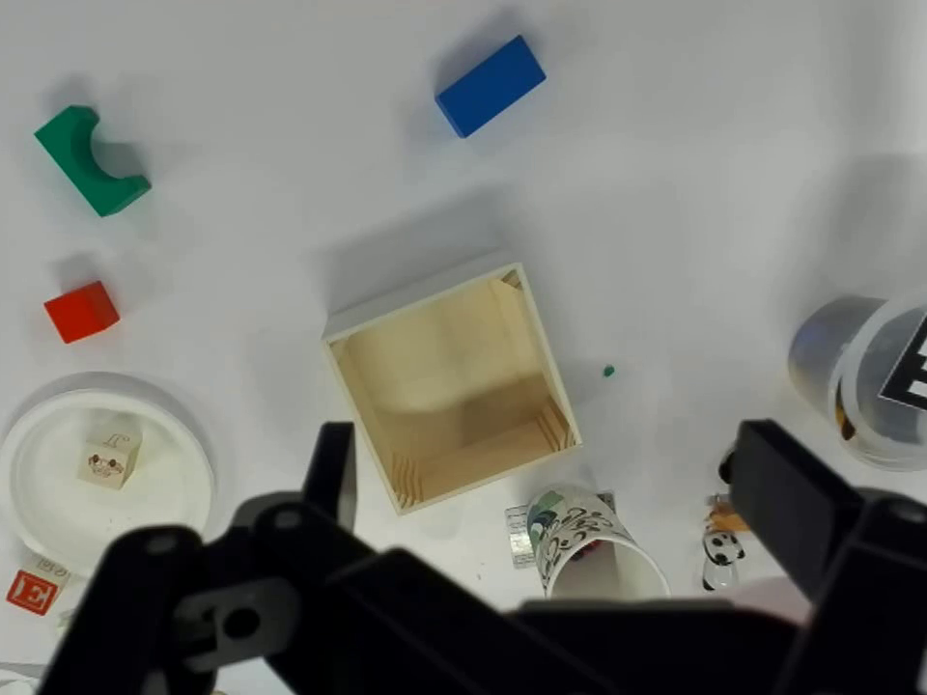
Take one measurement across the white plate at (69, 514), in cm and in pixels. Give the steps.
Actual size ≈ 15.9 cm
Opposite edges: (1, 513), (195, 436)
Size in pixels = √((195 - 1)² + (513 - 436)²) = 209 px
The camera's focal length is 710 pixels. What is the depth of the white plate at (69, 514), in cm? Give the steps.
Depth = focal length × actual size / size in pixels = 710 × 15.9 / 209 = 54.0 cm
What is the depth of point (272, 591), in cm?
11.0
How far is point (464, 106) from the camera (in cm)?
43.2
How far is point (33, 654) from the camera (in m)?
0.57
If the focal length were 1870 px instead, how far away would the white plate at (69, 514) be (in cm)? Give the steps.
Depth = focal length × actual size / size in pixels = 1870 × 15.9 / 209 = 142.3 cm
